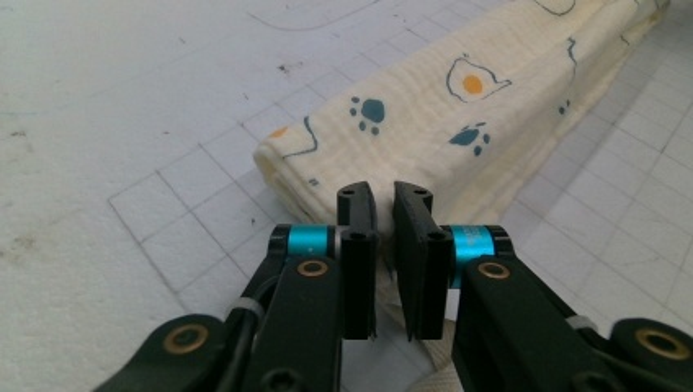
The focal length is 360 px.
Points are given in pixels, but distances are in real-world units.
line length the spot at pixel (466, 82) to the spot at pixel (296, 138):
0.09 metres
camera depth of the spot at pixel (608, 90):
0.19 metres
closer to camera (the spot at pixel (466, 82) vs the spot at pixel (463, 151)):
the spot at pixel (463, 151)
